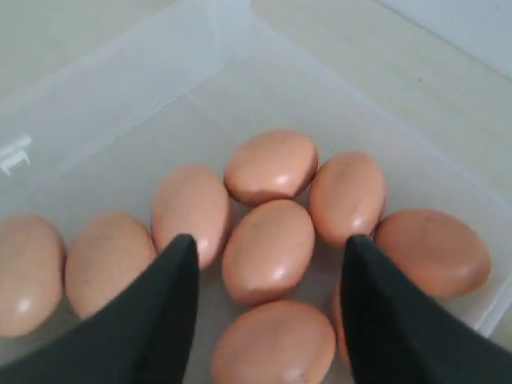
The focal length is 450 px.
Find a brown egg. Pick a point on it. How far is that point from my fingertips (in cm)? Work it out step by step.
Where the fingertips would meet: pixel (275, 265), depth ≈ 12.0 cm
Brown egg: pixel (282, 342), depth ≈ 19.9 cm
Forward = object depth - fingertip depth = 19.9 - 12.0 = 7.9 cm
Right of the fingertips ≈ 0.3 cm
Down from the fingertips ≈ 5.4 cm
Straight-line distance = √(forward² + right² + down²) = √(7.9² + 0.3² + 5.4²) = 9.6 cm
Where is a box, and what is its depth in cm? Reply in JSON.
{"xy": [200, 78], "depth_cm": 33.1}
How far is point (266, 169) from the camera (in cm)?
25.1
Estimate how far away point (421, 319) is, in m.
0.078
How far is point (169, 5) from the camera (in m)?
0.390
